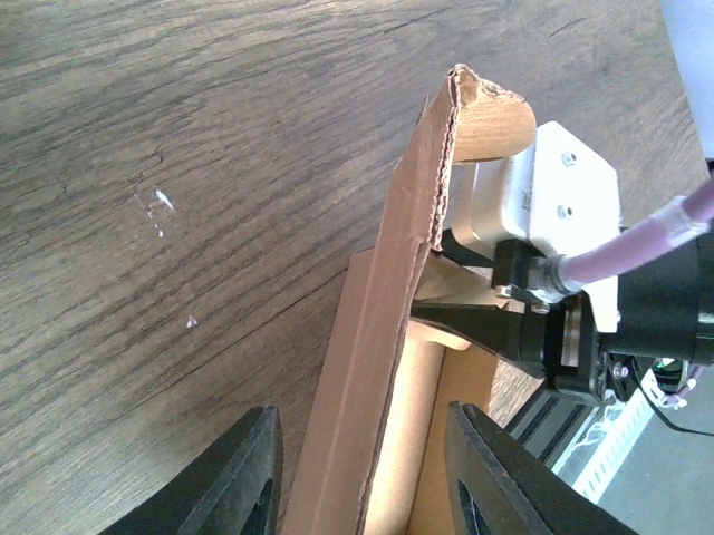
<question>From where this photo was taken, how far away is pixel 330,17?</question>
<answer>0.277 metres.</answer>
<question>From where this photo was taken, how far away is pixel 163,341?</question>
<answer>0.216 metres.</answer>
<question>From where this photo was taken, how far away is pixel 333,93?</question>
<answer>0.275 metres.</answer>
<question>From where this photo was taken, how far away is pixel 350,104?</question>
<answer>0.281 metres.</answer>
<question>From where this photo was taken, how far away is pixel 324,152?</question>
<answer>0.269 metres.</answer>
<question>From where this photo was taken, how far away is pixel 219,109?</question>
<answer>0.237 metres.</answer>
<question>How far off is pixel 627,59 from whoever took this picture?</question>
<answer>0.470 metres.</answer>
